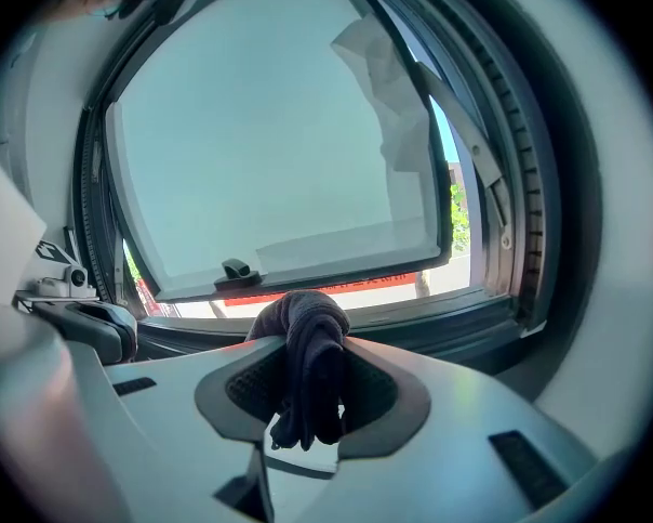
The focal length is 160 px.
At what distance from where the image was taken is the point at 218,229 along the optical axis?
30.4cm

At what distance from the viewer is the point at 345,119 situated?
8.01 inches

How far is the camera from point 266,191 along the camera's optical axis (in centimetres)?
26.5

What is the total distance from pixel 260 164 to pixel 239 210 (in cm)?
9.7

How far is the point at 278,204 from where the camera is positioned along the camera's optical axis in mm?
272

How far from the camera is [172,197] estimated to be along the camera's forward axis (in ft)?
0.932

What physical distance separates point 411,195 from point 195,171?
421 mm

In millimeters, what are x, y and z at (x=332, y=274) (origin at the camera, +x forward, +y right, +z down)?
(273, 10, 22)

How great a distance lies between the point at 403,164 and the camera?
0.166 metres

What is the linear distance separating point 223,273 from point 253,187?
8.38 inches

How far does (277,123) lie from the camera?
0.215 metres

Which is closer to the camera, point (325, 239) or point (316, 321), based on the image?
point (316, 321)

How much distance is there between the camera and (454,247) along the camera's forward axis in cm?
22.3

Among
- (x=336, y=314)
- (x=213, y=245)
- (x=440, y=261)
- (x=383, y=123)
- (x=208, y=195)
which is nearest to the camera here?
(x=336, y=314)

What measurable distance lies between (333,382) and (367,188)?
0.254m

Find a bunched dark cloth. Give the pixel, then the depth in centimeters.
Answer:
[311,367], 7.4 centimeters

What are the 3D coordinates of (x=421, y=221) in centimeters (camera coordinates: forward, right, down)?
(24.8, 15.8, -6.6)

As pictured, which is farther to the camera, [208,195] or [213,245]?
[213,245]
